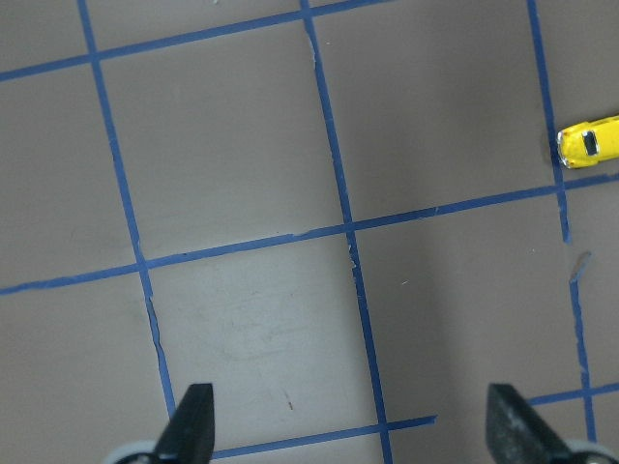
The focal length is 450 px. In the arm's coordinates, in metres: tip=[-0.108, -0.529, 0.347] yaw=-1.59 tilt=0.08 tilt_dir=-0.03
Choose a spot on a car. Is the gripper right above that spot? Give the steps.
Car: at (585, 144)
Going straight down, the gripper lands at: (325, 274)
Error right in the picture ≈ 0.273 m
Error up in the picture ≈ 0.136 m
Picture right, in the arm's axes = (cos(yaw), sin(yaw)) = (cos(-1.59), sin(-1.59)) = (-0.019, -1.000)
Picture up, in the arm's axes = (-sin(yaw), cos(yaw)) = (1.000, -0.019)
Move = error right × picture right + error up × picture up = 0.273 × (-0.019, -1.000) + 0.136 × (1.000, -0.019) = (0.131, -0.276) m
New position = tip + move = (-0.108, -0.529) + (0.131, -0.276) = (0.023, -0.805) m
Distance to move = √(0.131² + (-0.276)²) = 0.306 m
Lined up (within 0.02 m)? 0.306 ≥ 0.02, so no
